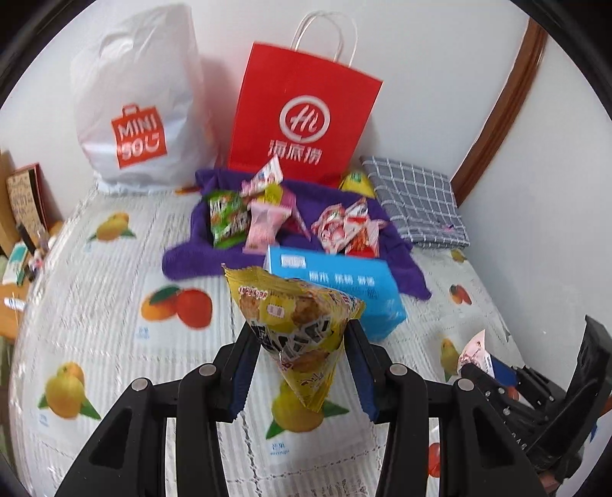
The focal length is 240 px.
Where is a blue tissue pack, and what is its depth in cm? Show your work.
Pixel: (368, 280)
Endpoints: (301, 249), (405, 319)
Size in the image = √((405 − 301)² + (319 − 249)²) = 125 px
Actual size ≈ 14.1 cm
Distance = focal length × actual size / size in the image = 240 × 14.1 / 125 = 27.1 cm
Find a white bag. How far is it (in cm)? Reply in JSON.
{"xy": [141, 116], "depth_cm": 22.9}
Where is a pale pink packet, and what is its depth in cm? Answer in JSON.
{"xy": [268, 218], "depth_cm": 29.8}
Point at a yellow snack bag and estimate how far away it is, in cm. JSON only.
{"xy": [298, 320], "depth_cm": 8.1}
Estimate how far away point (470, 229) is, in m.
0.624
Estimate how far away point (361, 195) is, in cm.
46.3
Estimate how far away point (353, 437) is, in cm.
18.2
